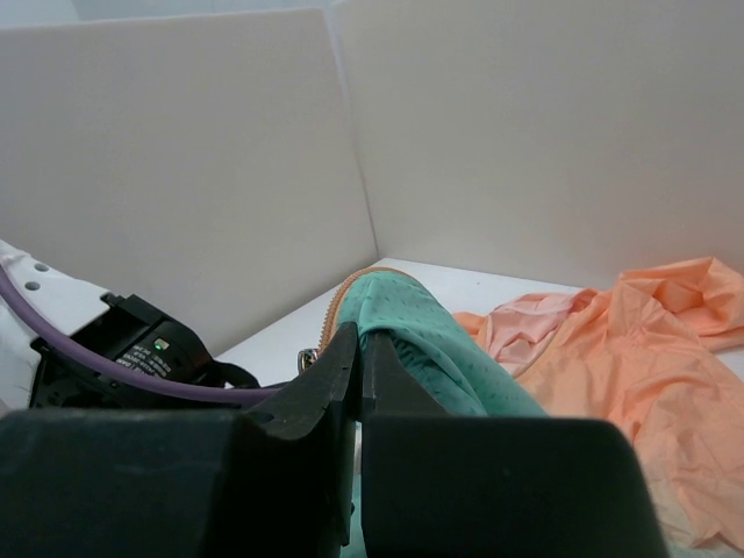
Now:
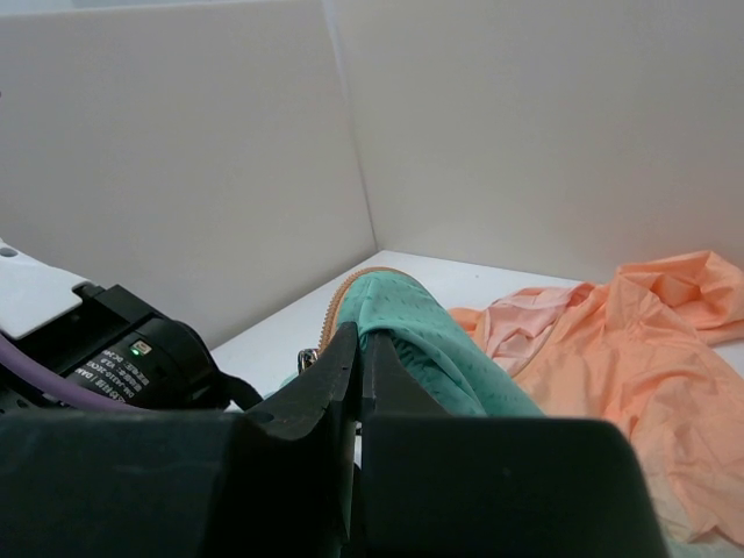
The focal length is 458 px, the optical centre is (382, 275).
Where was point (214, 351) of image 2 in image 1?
[216, 357]
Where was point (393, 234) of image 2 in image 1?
[395, 241]
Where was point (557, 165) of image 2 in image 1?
[558, 172]
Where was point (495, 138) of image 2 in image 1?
[497, 146]
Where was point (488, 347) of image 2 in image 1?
[490, 351]
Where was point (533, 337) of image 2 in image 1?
[535, 343]
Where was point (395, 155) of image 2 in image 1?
[398, 162]
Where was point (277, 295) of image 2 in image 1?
[279, 301]
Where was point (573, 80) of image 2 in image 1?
[574, 88]
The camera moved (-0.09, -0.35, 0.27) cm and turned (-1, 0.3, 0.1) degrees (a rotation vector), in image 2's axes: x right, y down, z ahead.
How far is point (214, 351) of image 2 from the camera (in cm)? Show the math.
Same point in image 1: (216, 357)
Lens distortion: small
Without the rotation = (216, 357) rotated by (1, -0.3, -0.1) degrees = (214, 349)
Parallax in y = 349 - 351 = -2 px, too small to triangulate
Estimated depth ≈ 80.3 cm
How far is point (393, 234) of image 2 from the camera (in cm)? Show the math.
Same point in image 1: (395, 241)
Lens distortion: small
Without the rotation = (395, 241) rotated by (1, -0.3, -0.1) degrees = (393, 233)
Parallax in y = 233 - 234 = -1 px, too small to triangulate
Estimated depth ≈ 103.1 cm
